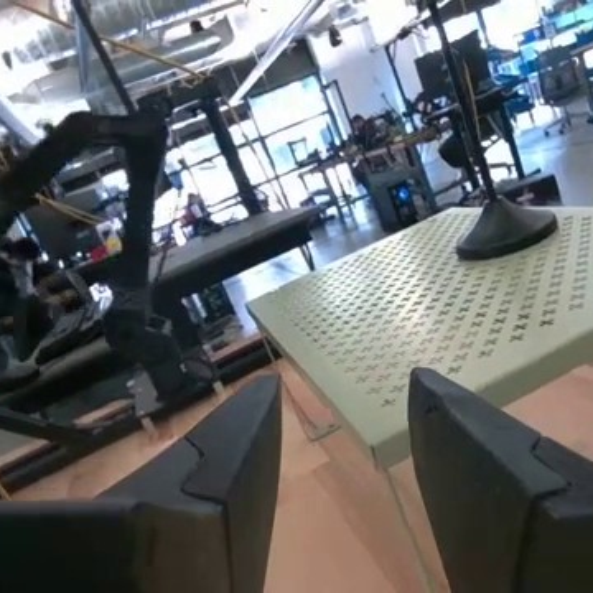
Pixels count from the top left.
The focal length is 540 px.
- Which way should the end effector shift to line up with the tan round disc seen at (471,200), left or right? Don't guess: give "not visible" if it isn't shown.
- not visible
- In this image, is the stand seen at (550,305) less than 400 millimeters from the tips of the fingers? Don't guess: give "not visible" if it isn't shown.
- yes
